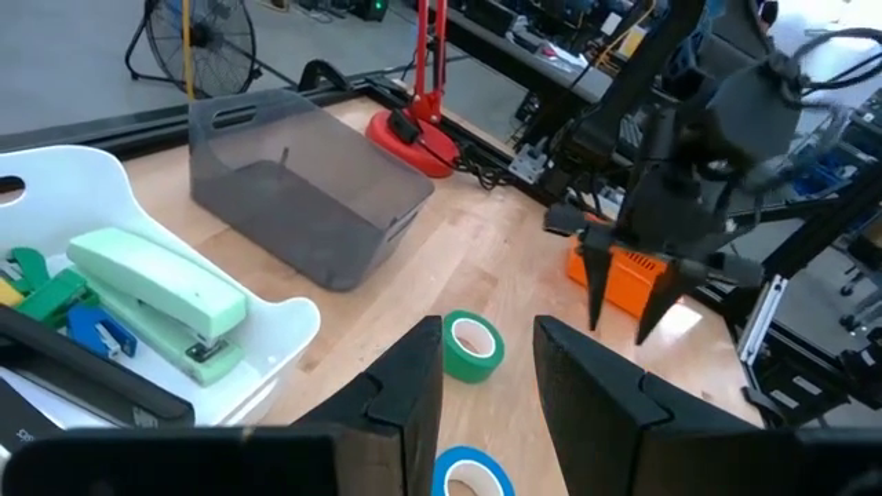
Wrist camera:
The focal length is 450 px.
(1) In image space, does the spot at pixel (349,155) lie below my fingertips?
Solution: no
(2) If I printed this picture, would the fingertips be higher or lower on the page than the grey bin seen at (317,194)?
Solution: lower
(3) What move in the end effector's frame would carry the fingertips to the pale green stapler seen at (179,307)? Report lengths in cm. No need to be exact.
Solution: 16cm to the left, then 6cm down, then 13cm forward
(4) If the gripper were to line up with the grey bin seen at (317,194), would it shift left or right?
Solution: left
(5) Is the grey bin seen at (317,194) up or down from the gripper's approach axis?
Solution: down
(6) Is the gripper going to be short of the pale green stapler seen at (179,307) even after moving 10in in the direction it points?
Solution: no
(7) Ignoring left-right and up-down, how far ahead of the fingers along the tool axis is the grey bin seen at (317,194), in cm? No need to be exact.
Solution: 38cm
